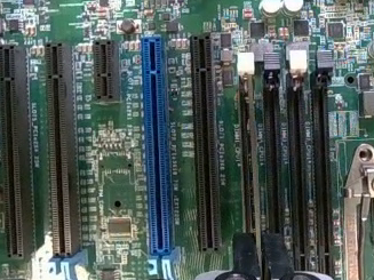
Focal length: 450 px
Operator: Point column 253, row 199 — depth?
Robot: 7.5 in.
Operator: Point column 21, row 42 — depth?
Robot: 8.0 in.
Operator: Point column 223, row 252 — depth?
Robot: 7.7 in.
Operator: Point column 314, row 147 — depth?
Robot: 7.4 in.
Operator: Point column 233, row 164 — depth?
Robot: 7.6 in.
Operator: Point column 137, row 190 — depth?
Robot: 7.9 in.
